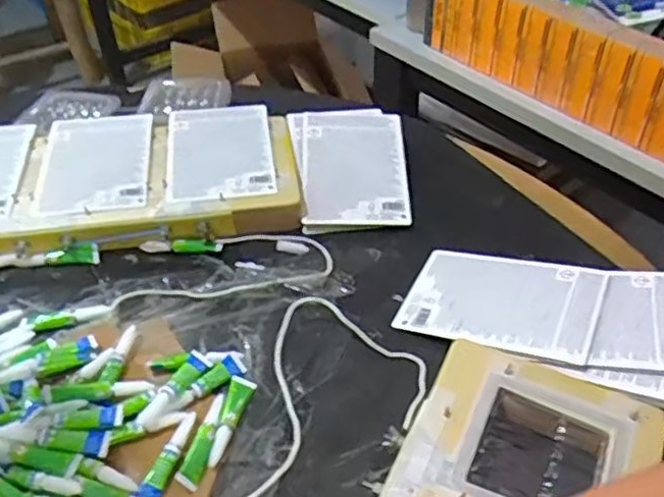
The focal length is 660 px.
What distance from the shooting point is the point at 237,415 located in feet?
1.736

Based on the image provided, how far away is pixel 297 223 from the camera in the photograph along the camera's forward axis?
2.266ft

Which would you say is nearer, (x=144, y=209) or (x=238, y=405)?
(x=238, y=405)

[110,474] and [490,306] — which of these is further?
[490,306]

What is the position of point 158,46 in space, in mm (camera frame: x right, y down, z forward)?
(-660, -771, 2509)

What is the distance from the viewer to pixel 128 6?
241.9cm

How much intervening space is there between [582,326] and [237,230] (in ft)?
1.147

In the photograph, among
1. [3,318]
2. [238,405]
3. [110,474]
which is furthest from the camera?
[3,318]

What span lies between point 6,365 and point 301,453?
260 mm

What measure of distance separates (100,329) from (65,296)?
0.214 ft

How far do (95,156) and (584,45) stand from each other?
0.593 metres

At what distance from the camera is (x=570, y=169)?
859 millimetres

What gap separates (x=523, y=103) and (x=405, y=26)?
25.6cm

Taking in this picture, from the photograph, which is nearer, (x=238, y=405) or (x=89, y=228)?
(x=238, y=405)

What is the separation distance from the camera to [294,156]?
2.459ft

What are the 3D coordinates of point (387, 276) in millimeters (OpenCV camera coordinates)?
(55, 28, 660)

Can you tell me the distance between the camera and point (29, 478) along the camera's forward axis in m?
0.476

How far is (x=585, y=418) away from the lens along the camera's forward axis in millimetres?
499

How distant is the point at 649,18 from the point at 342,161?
407 millimetres

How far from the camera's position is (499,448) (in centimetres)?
48.6

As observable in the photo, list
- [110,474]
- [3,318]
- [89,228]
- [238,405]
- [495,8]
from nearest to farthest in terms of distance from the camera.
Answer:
[110,474]
[238,405]
[3,318]
[89,228]
[495,8]

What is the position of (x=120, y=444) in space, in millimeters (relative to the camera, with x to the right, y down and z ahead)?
(-161, 150, 503)

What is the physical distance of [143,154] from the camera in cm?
73.0
